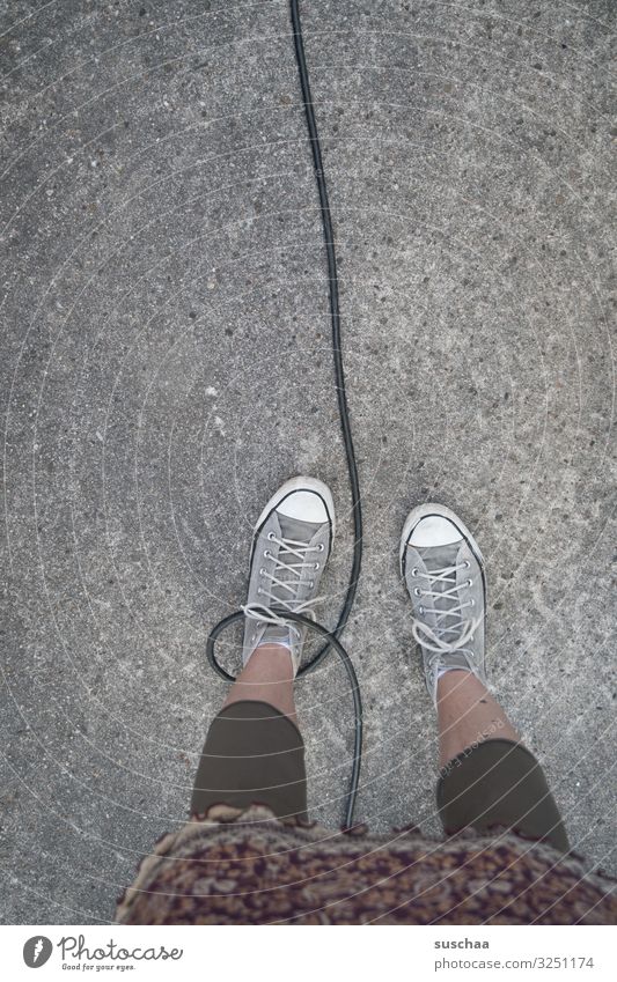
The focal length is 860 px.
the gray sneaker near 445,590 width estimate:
0.09 m
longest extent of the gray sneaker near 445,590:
0.25 m
